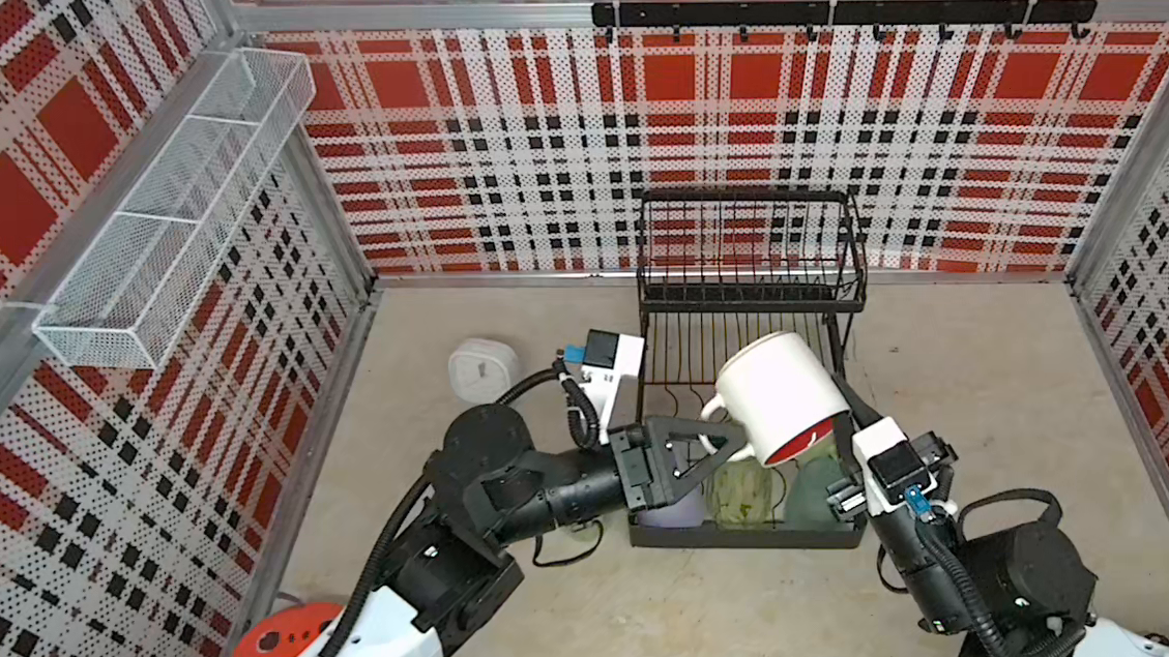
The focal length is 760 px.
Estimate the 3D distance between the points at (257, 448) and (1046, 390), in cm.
109.0
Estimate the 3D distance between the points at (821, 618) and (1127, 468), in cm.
48.1
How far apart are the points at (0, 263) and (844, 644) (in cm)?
88.2
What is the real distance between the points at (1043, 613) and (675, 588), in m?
0.505
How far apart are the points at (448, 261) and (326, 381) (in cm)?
27.1
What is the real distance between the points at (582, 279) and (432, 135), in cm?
33.9
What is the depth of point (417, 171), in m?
1.129
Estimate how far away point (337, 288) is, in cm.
121.9
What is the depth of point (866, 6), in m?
0.911
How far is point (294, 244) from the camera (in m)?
1.089
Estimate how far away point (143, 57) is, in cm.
79.0
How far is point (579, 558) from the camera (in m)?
0.607
